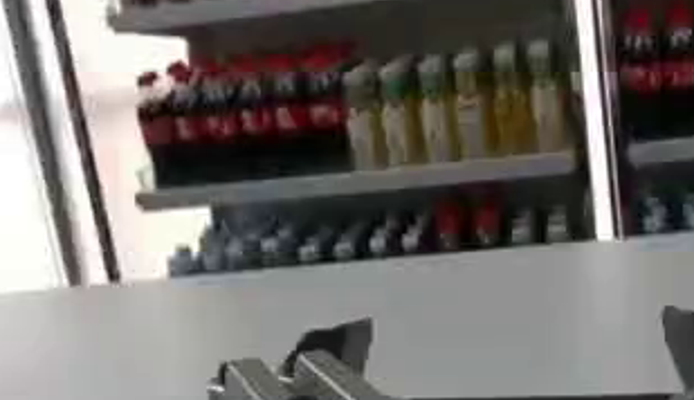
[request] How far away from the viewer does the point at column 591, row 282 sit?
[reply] 0.531 m or so.
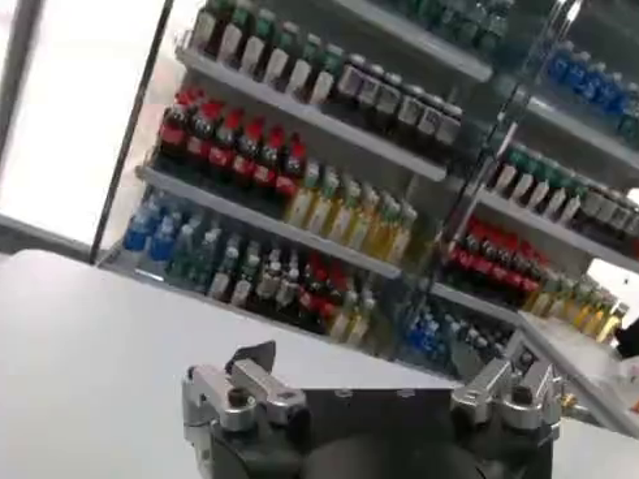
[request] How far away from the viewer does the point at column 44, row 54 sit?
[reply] 1.724 m or so.
